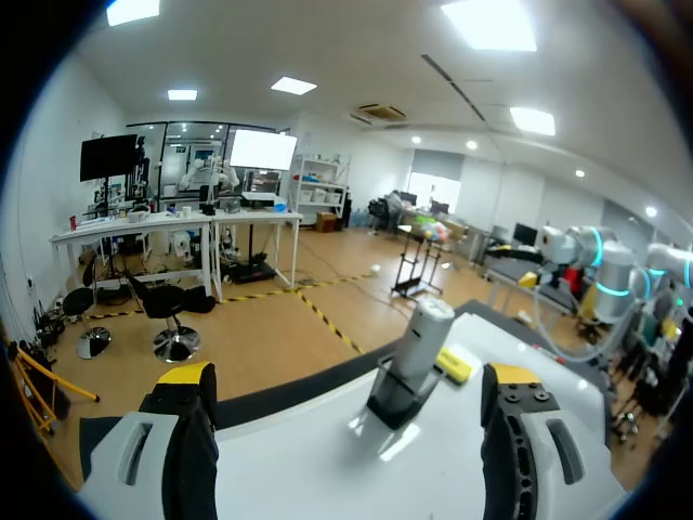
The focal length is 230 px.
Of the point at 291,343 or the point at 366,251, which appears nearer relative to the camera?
the point at 291,343

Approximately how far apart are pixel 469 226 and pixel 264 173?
408.9 cm

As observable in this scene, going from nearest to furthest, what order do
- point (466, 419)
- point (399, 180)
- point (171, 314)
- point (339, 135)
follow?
point (466, 419) → point (171, 314) → point (339, 135) → point (399, 180)

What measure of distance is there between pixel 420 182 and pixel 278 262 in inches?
163.01

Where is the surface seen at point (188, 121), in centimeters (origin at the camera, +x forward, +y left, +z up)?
(346.6, 376.1, 337.8)

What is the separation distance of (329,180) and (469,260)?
3.529 meters

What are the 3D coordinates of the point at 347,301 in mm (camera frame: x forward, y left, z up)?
(2221, 47, -328)

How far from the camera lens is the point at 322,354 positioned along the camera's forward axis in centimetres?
148.2

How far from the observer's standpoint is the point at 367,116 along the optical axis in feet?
12.743

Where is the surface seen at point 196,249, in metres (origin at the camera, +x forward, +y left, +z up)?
(2.456, 1.994, 0.236)

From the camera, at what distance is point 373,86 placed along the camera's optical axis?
250.1 centimetres

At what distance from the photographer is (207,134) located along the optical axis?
3920mm

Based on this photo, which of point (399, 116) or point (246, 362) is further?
point (399, 116)

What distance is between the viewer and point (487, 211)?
4.181m

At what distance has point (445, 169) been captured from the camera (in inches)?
185.09

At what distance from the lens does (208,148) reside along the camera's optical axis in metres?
4.059

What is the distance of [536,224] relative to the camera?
3.440 meters

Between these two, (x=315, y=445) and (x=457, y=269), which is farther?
(x=457, y=269)

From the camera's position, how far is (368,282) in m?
2.733

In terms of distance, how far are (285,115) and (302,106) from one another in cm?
83.6

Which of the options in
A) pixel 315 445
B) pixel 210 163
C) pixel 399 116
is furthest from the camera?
pixel 399 116

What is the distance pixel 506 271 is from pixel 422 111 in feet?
10.176

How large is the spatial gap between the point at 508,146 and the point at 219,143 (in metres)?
4.614
